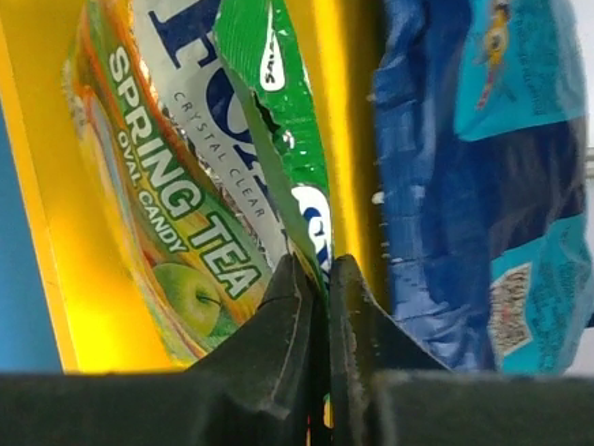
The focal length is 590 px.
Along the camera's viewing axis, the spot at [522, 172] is 18.6cm out.
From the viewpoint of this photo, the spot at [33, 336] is 37.0cm away.
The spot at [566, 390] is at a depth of 3.2cm.
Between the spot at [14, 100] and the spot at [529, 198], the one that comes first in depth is the spot at [529, 198].
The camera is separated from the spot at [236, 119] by 13.0cm.
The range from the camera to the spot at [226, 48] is 11.1cm.
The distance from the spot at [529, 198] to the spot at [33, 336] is 30.8cm.
